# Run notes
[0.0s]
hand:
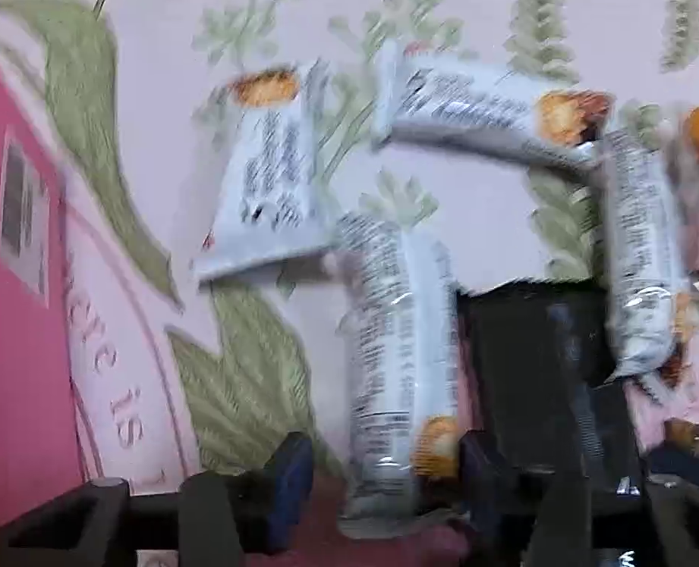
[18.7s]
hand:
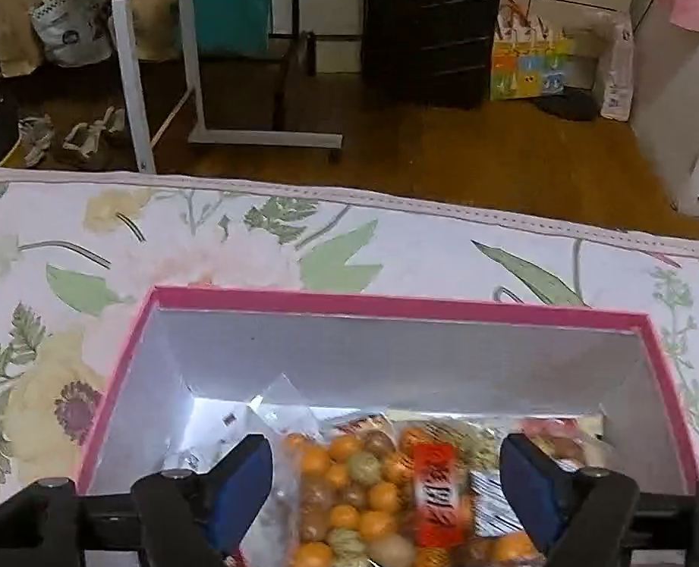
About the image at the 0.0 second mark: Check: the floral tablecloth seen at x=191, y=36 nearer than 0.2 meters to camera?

no

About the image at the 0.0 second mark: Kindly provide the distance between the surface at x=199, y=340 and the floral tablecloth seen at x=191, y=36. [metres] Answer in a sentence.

The Euclidean distance from the surface at x=199, y=340 to the floral tablecloth seen at x=191, y=36 measures 0.153 meters.

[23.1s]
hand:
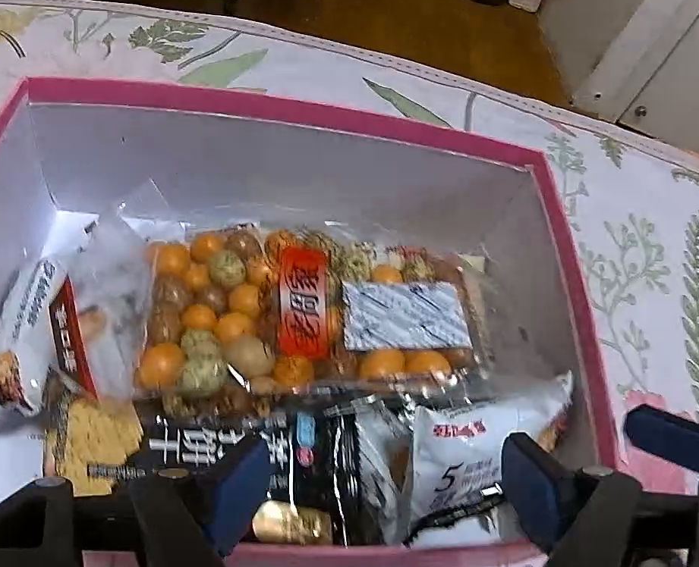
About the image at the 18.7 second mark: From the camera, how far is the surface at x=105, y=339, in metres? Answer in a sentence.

From the look of it, the surface at x=105, y=339 is 0.404 meters from the camera.

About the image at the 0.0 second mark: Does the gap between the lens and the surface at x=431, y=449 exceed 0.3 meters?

no

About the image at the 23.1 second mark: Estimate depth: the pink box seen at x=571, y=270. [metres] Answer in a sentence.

The camera sees the pink box seen at x=571, y=270 at a depth of 0.259 meters.

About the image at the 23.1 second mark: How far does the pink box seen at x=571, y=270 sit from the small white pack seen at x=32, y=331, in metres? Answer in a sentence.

The vector from the small white pack seen at x=32, y=331 to the pink box seen at x=571, y=270 has a length of 0.259 meters.

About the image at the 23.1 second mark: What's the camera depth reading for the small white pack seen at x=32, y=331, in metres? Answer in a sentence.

The camera sees the small white pack seen at x=32, y=331 at a depth of 0.240 meters.

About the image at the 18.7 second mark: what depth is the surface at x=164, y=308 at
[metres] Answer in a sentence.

The depth at the surface at x=164, y=308 is 0.308 meters.

